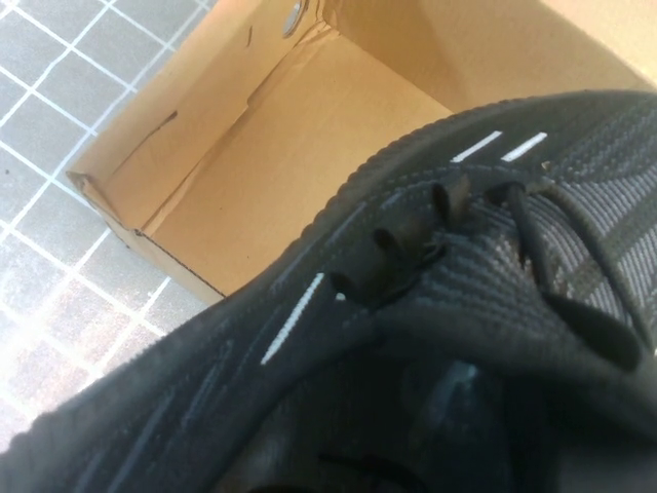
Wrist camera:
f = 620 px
**I want to know how far the spot at pixel (x=439, y=31) is from the camera.**
Approximately 34.6 cm

**dist the spot at pixel (x=144, y=260) to the spot at pixel (x=134, y=42)?**
Approximately 15.5 cm

**If I'm looking through this camera, how far away is the spot at pixel (x=109, y=89)?**
Approximately 42.2 cm

**Quick one: depth of the spot at pixel (x=144, y=260)?**
Approximately 39.7 cm

**Give me the depth of the spot at pixel (x=134, y=42).**
Approximately 43.2 cm

**So which is further, the spot at pixel (x=197, y=19) or the spot at pixel (x=20, y=419)?**
The spot at pixel (x=197, y=19)

**Give an estimate of the distance between the spot at pixel (x=197, y=19) and the spot at pixel (x=235, y=126).**
Approximately 10.7 cm

